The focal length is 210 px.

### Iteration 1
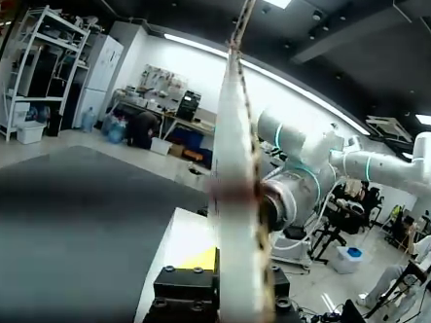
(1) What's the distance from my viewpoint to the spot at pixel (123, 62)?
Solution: The depth is 3.89 metres.
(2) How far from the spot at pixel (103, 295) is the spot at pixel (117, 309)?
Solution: Approximately 0.03 metres.
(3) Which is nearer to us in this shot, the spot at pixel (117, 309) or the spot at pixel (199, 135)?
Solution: It looks like the spot at pixel (117, 309) is nearer.
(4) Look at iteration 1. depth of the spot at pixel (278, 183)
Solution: The camera is 0.35 metres from the spot at pixel (278, 183).
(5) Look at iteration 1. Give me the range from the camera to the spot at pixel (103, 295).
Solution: 0.20 metres.

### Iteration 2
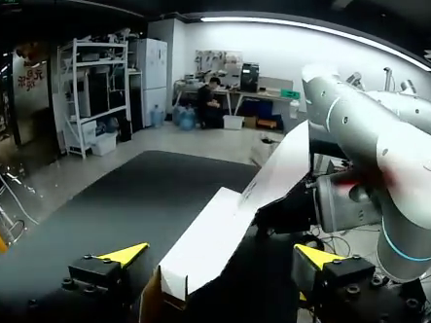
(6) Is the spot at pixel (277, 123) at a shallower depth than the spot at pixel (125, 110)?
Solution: no
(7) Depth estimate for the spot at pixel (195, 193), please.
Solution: It's 0.61 metres away.
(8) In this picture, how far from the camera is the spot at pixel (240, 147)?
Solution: About 3.22 metres from the camera.
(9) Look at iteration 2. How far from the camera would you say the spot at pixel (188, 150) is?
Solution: It's about 3.05 metres away.
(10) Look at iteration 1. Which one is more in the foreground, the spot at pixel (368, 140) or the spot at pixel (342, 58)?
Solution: It's the spot at pixel (342, 58).
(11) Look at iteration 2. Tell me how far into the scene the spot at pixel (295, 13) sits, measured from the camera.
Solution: It's about 3.38 metres away.
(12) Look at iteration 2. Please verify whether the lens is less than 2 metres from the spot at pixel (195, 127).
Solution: no
